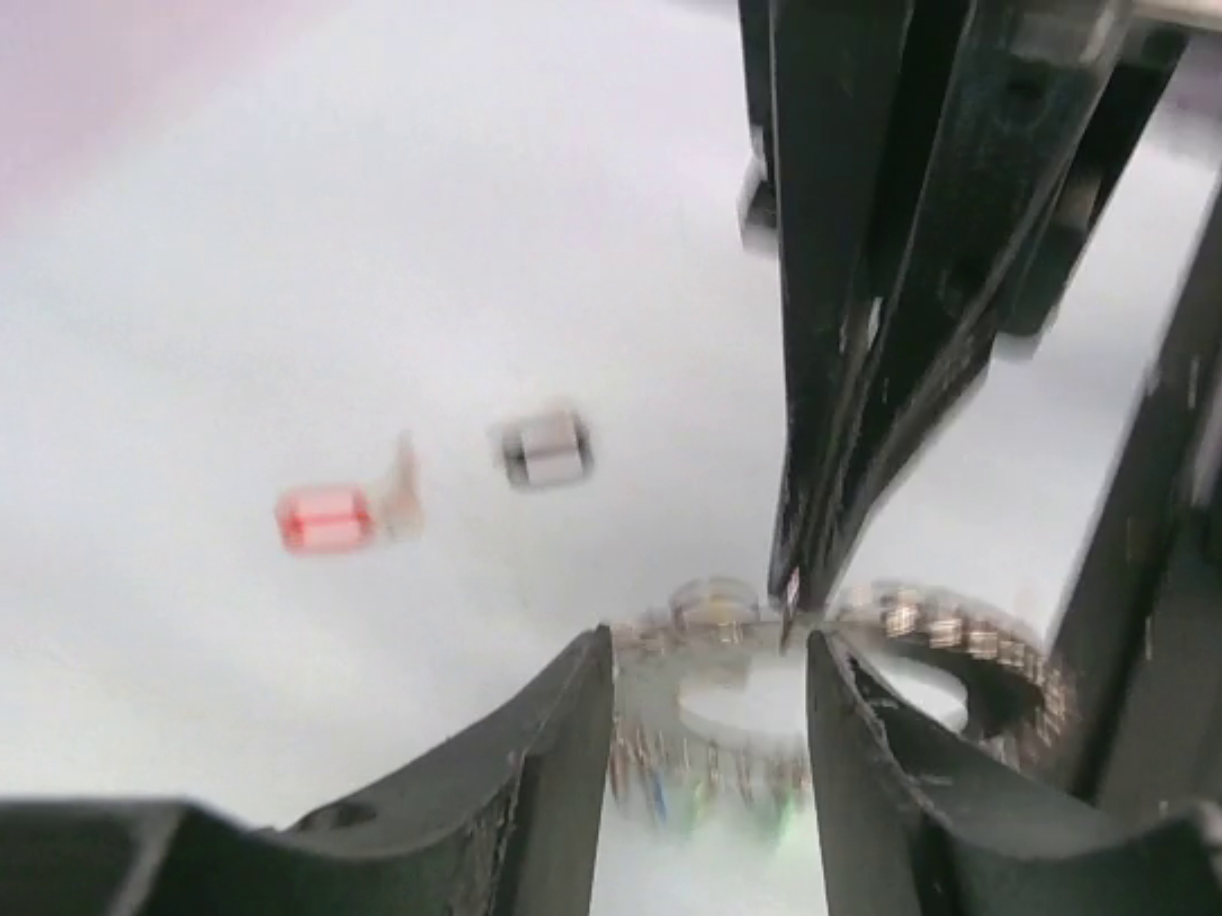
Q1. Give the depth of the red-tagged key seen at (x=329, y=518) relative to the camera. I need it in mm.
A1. 471 mm.

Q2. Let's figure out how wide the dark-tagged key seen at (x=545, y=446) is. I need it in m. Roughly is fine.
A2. 0.05 m.

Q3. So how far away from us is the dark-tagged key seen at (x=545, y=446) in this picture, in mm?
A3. 496 mm.

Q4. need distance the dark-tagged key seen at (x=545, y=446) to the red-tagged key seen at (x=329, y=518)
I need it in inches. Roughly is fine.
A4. 5 in.

